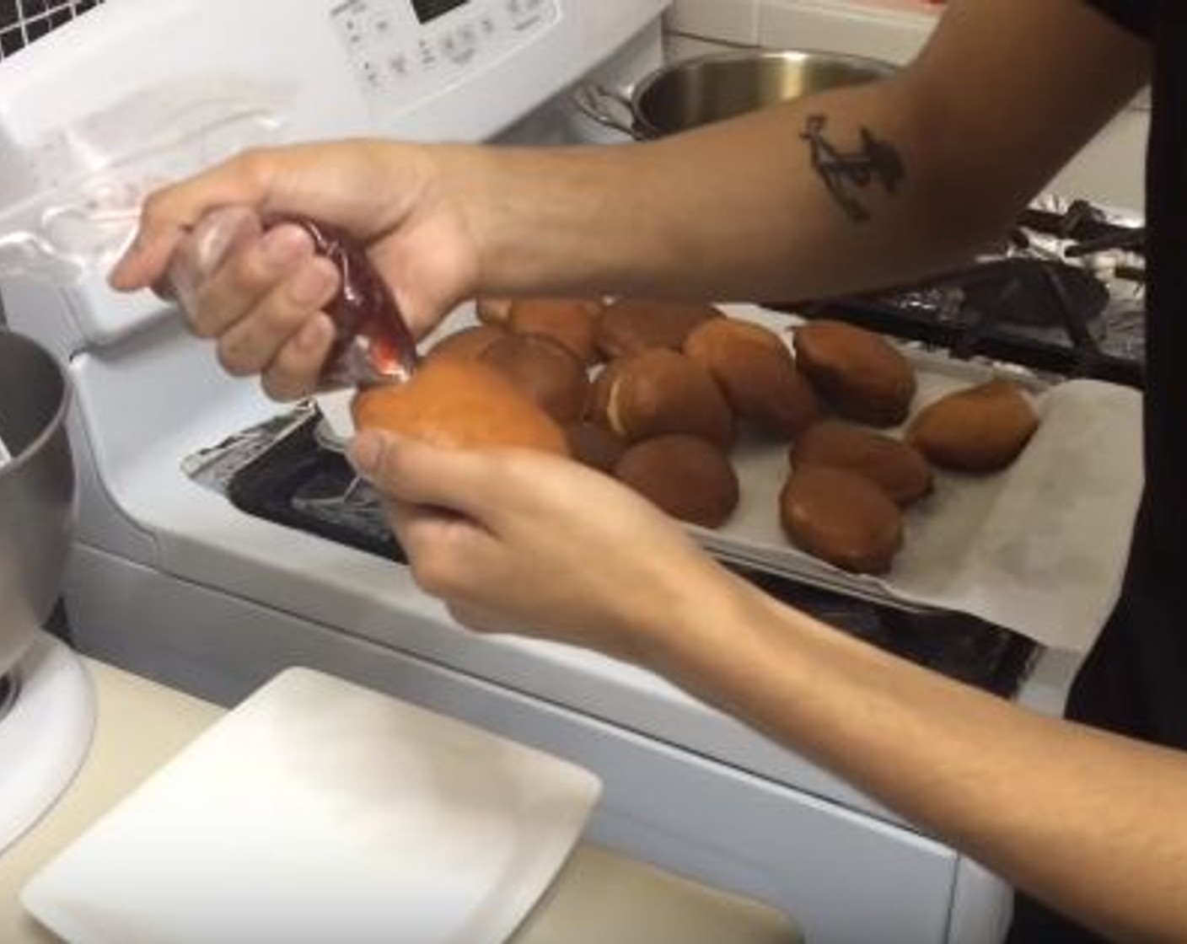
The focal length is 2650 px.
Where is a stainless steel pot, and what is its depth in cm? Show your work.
Pixel: (721, 88)
Edges: (581, 109), (894, 67)
Apparent size = √((894 − 581)² + (109 − 67)²) = 316 px
Actual size ≈ 21.7 cm
Depth = focal length × actual size ÷ apparent size = 2650 × 21.7 ÷ 316 = 182.0 cm
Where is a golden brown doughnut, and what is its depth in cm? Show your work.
Pixel: (459, 410)
Edges: (355, 395), (559, 426)
Apparent size = √((559 − 355)² + (426 − 395)²) = 206 px
Actual size ≈ 9.2 cm
Depth = focal length × actual size ÷ apparent size = 2650 × 9.2 ÷ 206 = 118.3 cm
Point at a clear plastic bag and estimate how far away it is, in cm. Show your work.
Pixel: (349, 308)
Edges: (197, 223), (416, 354)
Apparent size = √((416 − 197)² + (354 − 223)²) = 255 px
Actual size ≈ 11.6 cm
Depth = focal length × actual size ÷ apparent size = 2650 × 11.6 ÷ 255 = 120.5 cm
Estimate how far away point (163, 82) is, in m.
1.387
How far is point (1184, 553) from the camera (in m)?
1.217
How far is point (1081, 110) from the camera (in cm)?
131.0
